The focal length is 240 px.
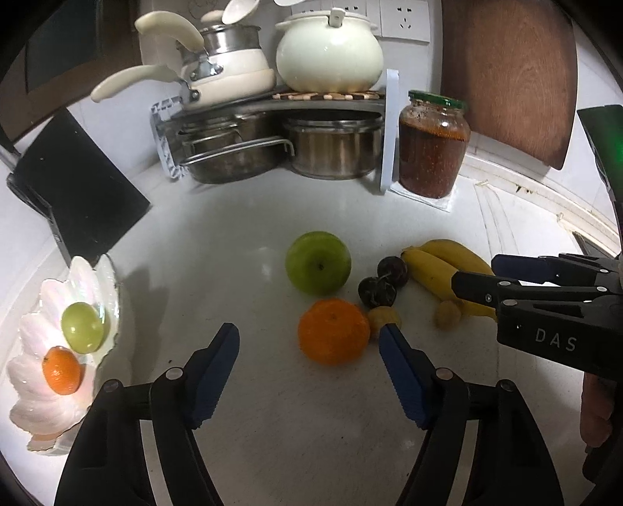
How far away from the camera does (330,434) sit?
0.12 meters

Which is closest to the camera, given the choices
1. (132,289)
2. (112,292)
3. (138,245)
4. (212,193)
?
(112,292)

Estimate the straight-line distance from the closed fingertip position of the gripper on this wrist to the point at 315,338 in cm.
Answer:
1.3

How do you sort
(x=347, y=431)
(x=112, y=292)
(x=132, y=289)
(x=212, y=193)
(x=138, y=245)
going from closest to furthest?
(x=347, y=431), (x=112, y=292), (x=132, y=289), (x=138, y=245), (x=212, y=193)

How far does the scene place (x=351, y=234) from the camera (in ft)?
0.82

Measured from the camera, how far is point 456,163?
0.832ft

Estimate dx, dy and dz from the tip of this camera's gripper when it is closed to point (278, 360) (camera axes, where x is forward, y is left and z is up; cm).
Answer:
(2.8, 2.1, -3.3)

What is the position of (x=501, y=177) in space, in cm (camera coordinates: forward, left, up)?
(31.8, -36.0, 16.2)

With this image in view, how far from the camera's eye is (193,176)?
40.4 centimetres

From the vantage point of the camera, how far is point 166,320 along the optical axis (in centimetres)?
18.5

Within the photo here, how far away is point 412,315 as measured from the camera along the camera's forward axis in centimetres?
17.7

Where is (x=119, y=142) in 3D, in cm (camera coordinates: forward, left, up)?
(29.3, 34.9, 22.5)

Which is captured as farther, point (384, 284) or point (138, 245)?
point (138, 245)

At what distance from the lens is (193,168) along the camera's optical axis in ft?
1.17

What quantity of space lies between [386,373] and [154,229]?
33.4cm

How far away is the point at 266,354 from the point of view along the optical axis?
0.16 metres

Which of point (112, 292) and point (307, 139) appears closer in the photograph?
point (112, 292)

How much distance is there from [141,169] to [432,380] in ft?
1.74

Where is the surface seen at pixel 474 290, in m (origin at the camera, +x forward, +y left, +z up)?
(0.119, -0.100, -0.016)

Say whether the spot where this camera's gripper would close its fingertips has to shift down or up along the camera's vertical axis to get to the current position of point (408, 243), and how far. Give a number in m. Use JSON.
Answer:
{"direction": "up", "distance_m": 0.056}

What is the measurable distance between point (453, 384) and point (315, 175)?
33.3 centimetres

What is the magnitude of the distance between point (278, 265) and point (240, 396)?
0.12 m

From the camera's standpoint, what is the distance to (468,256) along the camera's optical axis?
18.5 centimetres

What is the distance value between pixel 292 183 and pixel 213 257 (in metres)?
0.17

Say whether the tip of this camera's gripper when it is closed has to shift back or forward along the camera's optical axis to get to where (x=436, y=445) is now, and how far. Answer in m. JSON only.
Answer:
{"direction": "back", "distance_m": 0.089}

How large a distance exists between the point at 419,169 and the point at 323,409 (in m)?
0.29

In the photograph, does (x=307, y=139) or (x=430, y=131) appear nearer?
(x=430, y=131)
